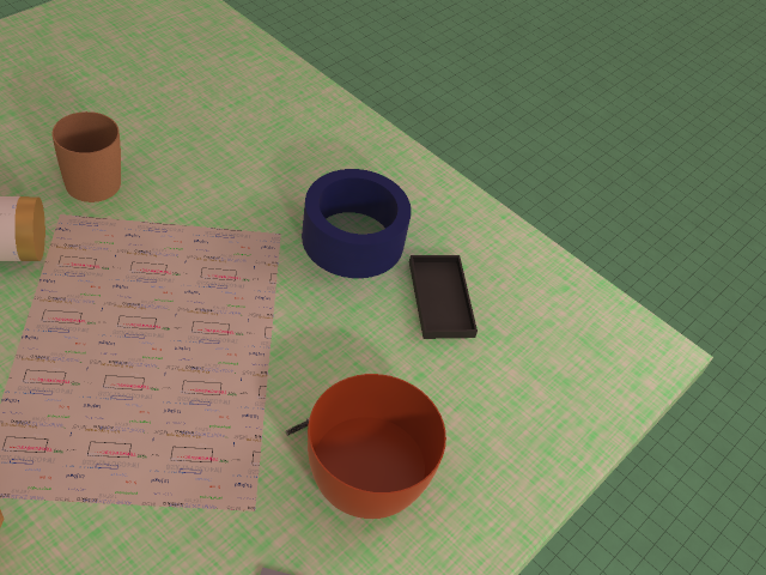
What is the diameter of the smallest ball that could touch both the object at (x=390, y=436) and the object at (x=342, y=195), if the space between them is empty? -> ~5.9 inches
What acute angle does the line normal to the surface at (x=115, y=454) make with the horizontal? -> ~90°
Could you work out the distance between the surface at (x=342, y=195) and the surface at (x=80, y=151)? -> ~10.3 inches
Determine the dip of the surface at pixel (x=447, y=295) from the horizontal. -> ~0°
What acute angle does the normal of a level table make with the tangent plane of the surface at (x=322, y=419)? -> ~9°
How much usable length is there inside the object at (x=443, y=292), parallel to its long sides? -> ~3.6 inches
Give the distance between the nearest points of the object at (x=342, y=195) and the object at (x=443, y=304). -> ~0.4 inches
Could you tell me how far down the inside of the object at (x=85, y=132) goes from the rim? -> ~2.5 inches
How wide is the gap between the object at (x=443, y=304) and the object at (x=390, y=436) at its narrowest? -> ~3.7 inches
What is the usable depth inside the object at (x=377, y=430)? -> ~2.1 inches
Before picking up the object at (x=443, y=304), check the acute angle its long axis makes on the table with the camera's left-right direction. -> ~83°
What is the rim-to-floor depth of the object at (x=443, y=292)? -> ~0.3 inches
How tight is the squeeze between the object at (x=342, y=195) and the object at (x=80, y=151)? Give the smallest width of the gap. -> ~7.2 inches
